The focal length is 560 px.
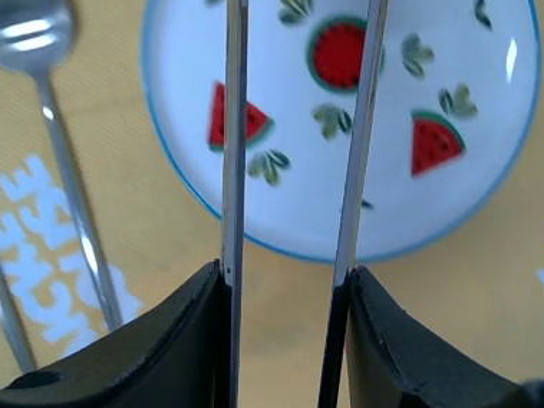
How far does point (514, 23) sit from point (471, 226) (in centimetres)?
11.3

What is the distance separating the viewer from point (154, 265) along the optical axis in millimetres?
307

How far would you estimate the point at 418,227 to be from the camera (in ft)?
0.989

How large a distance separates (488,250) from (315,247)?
0.106 metres

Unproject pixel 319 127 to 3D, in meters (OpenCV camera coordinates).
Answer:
(0.025, -0.041, 0.297)

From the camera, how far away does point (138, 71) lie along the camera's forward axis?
0.955ft

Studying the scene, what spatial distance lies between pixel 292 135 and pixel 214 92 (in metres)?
0.046

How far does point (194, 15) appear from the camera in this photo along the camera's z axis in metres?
0.283

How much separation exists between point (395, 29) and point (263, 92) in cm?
7.8

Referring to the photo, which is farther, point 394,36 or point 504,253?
point 504,253

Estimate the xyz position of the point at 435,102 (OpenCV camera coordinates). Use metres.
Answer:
(0.089, -0.055, 0.300)

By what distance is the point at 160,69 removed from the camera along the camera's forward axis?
0.925ft

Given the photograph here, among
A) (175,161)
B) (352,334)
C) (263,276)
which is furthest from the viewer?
(263,276)

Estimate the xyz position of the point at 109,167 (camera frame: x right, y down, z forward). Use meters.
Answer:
(-0.084, -0.019, 0.298)

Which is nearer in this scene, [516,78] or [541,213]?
[516,78]

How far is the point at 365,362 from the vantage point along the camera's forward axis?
0.311 ft

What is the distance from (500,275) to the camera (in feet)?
1.061

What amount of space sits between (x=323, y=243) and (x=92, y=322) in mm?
132

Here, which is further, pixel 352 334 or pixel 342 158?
pixel 342 158

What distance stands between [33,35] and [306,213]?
0.159 meters

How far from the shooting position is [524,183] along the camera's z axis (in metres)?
0.317

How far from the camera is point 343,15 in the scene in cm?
29.1

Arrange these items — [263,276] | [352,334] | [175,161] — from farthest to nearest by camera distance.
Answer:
[263,276]
[175,161]
[352,334]
